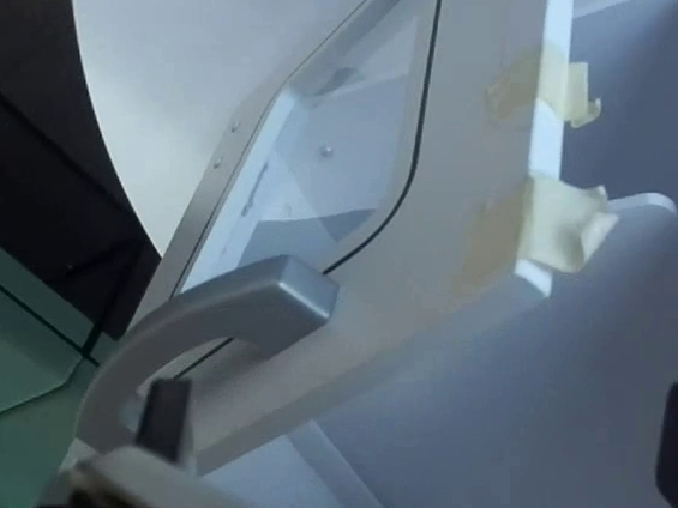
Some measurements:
I need to know which of the spot at pixel (x=114, y=260) and the spot at pixel (x=669, y=445) is farther from the camera. Reply in plain English.
=> Measured from the camera, the farther of the spot at pixel (x=114, y=260) and the spot at pixel (x=669, y=445) is the spot at pixel (x=114, y=260).
What's the depth to the spot at pixel (x=21, y=223)? Roughly is fine. Reply in plain English.
=> The spot at pixel (x=21, y=223) sits 194 cm from the camera.
Measure the straight-line distance from the spot at pixel (x=114, y=260) to the spot at pixel (x=615, y=356). Roughly is fine. Reply in plain English.
=> From the spot at pixel (x=114, y=260) to the spot at pixel (x=615, y=356) it is 160 cm.
Does the spot at pixel (x=3, y=367) lie farther from the camera than the spot at pixel (x=420, y=440)? True or false?
=> true
Tell me the distance between the camera and the spot at pixel (x=180, y=152). Roughly is fine. Reply in plain English.
=> Measured from the camera, the spot at pixel (x=180, y=152) is 65 cm away.
If I'm looking through this camera, how far away is the spot at pixel (x=615, y=356)? Roughly is fine. Reply in plain English.
=> The spot at pixel (x=615, y=356) sits 39 cm from the camera.
Estimate how far the spot at pixel (x=669, y=445) lies from the spot at pixel (x=180, y=152) in the physical scene. Roughly is fine. Reply in plain English.
=> The actual distance between the spot at pixel (x=180, y=152) and the spot at pixel (x=669, y=445) is close to 52 cm.
